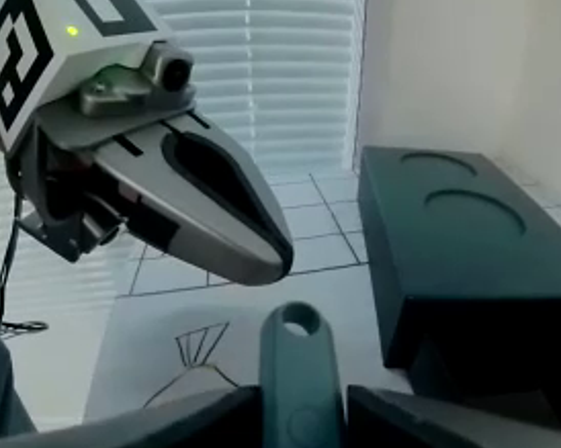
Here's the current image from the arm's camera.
Is the utility knife at x=293, y=344 or the spot at pixel x=426, y=88 the nearer one?
Answer:
the utility knife at x=293, y=344
How far away from the viewer does the spot at pixel x=535, y=217 sit in mm?
Answer:
roughly 202 millimeters
Which one is deeper in the image, the spot at pixel x=289, y=148 or the spot at pixel x=433, y=160?
Answer:
the spot at pixel x=289, y=148
How much farther from the viewer is the spot at pixel x=105, y=250 than the spot at pixel x=392, y=291 in mm?
Answer:
roughly 296 millimeters
How far is the utility knife at x=293, y=344 to the spot at pixel x=289, y=148 in mm?
Answer:
roughly 393 millimeters
